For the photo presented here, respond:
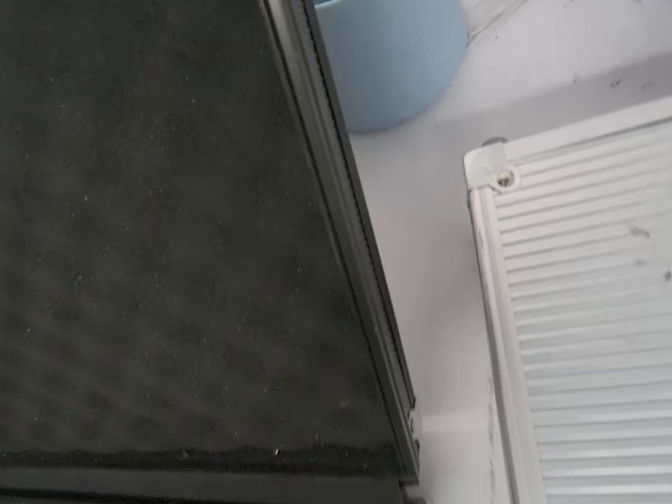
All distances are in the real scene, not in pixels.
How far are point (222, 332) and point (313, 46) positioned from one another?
10.5 centimetres

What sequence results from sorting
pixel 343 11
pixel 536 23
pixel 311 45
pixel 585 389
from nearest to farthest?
pixel 311 45 → pixel 585 389 → pixel 343 11 → pixel 536 23

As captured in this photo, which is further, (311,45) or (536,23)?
(536,23)

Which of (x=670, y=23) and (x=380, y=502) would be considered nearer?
(x=380, y=502)

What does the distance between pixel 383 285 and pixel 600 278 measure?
0.072 metres

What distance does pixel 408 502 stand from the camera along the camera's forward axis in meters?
0.191

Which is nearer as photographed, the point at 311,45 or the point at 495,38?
the point at 311,45

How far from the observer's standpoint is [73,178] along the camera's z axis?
0.169 metres

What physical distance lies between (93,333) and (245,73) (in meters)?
0.133

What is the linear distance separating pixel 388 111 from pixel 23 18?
7.33 inches

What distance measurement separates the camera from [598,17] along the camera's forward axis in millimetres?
268

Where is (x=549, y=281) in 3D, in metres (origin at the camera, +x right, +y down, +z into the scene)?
(0.074, 0.010, 0.172)

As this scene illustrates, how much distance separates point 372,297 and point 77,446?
0.195 m

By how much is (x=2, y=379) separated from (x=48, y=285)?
3.18 inches

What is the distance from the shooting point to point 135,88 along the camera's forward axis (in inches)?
5.83

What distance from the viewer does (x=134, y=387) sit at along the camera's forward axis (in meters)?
0.217

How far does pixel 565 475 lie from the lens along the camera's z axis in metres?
0.149

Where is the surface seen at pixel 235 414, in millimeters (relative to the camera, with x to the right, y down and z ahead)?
(-46, 69, 209)

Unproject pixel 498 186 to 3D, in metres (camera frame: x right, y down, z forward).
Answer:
(0.061, -0.022, 0.189)

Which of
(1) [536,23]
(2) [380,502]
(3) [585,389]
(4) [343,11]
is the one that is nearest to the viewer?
(3) [585,389]

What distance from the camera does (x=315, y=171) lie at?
14.4cm

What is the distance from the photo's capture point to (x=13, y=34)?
14.9cm

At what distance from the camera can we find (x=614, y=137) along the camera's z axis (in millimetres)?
181
